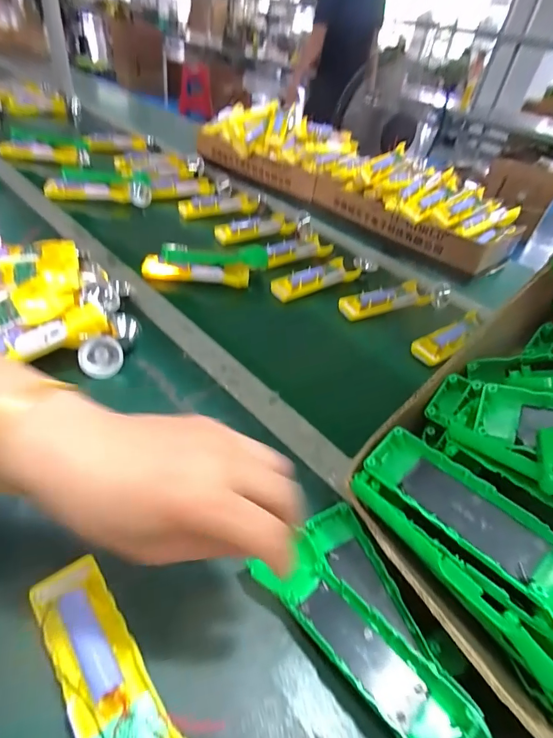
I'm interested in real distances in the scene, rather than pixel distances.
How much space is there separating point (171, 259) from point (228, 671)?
52.0cm

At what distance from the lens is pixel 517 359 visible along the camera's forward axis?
0.309 m

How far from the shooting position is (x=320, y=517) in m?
0.339

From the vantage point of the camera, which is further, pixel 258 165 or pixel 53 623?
pixel 258 165

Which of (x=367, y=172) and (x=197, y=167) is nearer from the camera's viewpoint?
(x=367, y=172)

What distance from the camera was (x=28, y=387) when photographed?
0.675 ft

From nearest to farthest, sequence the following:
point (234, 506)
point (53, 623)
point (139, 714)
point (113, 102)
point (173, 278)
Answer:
point (234, 506) < point (139, 714) < point (53, 623) < point (173, 278) < point (113, 102)

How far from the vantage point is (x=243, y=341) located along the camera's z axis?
70.0 cm

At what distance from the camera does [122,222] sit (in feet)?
2.745

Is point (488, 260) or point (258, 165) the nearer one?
point (488, 260)

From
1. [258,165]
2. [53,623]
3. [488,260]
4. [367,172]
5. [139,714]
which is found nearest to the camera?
[139,714]

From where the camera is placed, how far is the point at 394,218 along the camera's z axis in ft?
2.587

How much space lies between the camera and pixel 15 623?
0.893ft

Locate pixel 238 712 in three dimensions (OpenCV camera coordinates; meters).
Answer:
(-0.024, 0.217, 0.250)

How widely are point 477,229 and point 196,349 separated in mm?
571

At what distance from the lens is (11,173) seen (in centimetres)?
82.2

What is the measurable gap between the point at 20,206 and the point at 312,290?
1.834ft

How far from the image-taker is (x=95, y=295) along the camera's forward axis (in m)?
0.499

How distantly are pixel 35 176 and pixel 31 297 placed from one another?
672 millimetres

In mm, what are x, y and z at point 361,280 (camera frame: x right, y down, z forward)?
(154, -159, 711)

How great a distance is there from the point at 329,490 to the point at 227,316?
370 millimetres

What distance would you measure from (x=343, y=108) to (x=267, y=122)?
34.6 cm

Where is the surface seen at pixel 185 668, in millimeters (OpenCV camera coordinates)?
(-60, 198, 262)
